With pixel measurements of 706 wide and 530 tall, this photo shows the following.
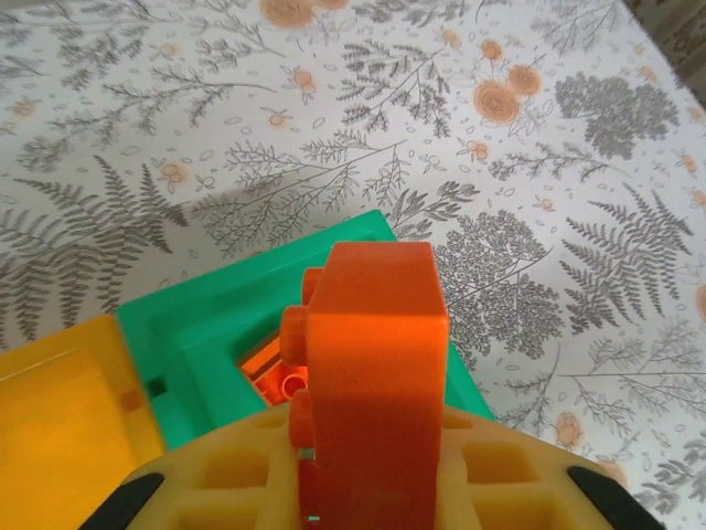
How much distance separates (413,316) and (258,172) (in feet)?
0.81

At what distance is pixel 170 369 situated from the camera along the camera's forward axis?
0.530 ft

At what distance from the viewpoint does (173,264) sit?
0.25 metres

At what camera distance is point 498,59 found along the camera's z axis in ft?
1.20

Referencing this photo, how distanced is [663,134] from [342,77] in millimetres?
295

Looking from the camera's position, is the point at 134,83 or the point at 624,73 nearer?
the point at 134,83

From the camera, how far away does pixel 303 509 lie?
2.84 inches

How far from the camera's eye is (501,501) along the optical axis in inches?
2.28

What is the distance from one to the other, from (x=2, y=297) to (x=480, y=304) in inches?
10.93

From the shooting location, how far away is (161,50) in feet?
0.96

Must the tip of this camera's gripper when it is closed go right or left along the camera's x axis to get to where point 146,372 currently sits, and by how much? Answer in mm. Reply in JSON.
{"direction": "left", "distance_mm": 80}

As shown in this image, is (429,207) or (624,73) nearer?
(429,207)

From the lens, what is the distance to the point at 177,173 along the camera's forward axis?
26.9 centimetres

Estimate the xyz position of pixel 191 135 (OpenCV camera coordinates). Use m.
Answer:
(-0.108, -0.085, 0.279)

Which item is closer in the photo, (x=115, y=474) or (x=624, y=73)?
(x=115, y=474)

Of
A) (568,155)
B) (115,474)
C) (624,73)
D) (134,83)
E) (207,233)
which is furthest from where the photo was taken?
(624,73)

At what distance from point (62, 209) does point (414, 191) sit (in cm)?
22.0

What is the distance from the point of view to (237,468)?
7.2 cm

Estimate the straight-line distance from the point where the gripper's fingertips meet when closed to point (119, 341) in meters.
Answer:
0.11

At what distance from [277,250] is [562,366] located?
0.700 ft

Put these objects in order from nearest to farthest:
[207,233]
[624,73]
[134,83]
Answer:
[207,233] → [134,83] → [624,73]

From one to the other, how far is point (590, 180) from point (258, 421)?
1.151ft

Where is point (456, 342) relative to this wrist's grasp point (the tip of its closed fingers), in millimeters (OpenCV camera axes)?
(62, 15, 182)

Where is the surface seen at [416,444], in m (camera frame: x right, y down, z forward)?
(0.009, 0.026, 0.063)

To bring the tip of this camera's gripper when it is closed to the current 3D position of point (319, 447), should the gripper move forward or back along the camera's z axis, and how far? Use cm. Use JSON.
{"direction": "back", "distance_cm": 3.0}

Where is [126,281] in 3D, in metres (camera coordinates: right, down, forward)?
(-0.131, 0.009, 0.242)

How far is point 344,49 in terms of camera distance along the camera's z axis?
33.1 centimetres
